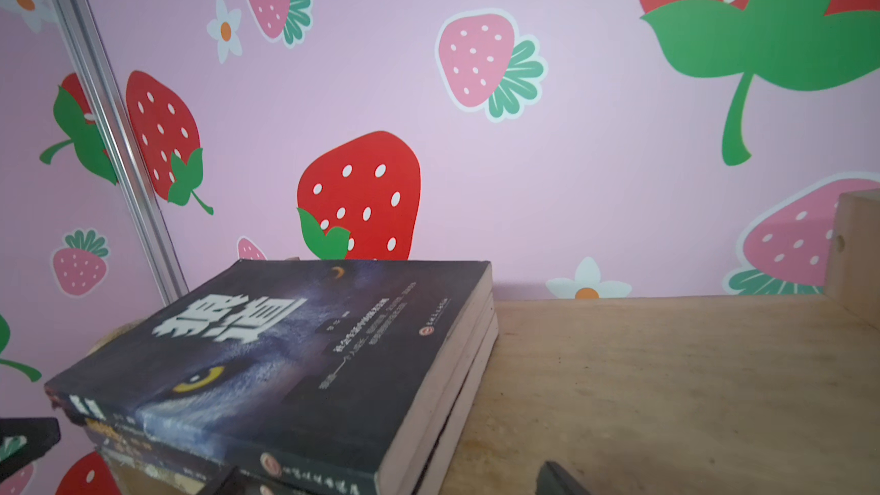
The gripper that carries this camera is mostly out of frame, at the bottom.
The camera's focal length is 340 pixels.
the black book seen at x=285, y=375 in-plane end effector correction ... 1.6 in left, 0.1 in up
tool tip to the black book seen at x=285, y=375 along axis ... 1.6 in
